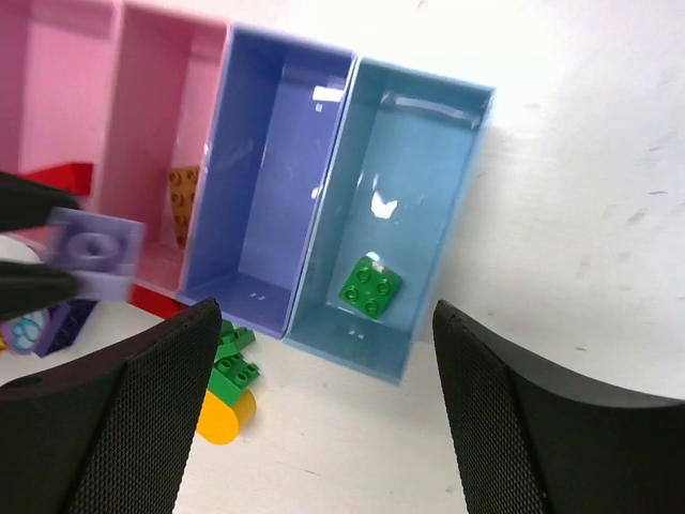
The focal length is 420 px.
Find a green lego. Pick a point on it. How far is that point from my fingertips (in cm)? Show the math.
Where the fingertips would meet: at (324, 310), depth ≈ 14.9 cm
Green lego: at (371, 286), depth ≈ 28.9 cm
Ahead = object depth - fingertip depth = 28.9 - 14.9 = 14.0 cm
Right of the fingertips ≈ 2.6 cm
Down from the fingertips ≈ -0.1 cm
Total distance = √(ahead² + right² + down²) = √(14.0² + 2.6² + (-0.1)²) = 14.2 cm
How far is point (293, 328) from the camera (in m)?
0.259
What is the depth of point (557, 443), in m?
0.065
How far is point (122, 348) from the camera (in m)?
0.098
